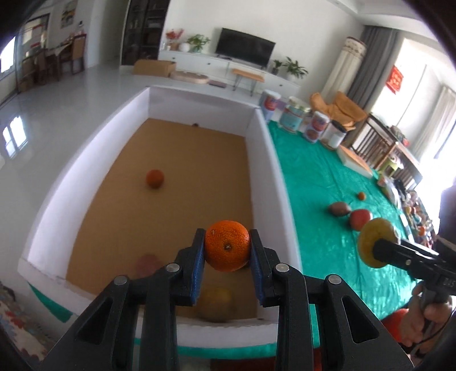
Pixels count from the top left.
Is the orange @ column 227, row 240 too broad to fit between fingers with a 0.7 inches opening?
yes
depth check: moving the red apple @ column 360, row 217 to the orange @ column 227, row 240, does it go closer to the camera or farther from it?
closer
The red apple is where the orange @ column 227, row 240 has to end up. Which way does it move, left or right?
right
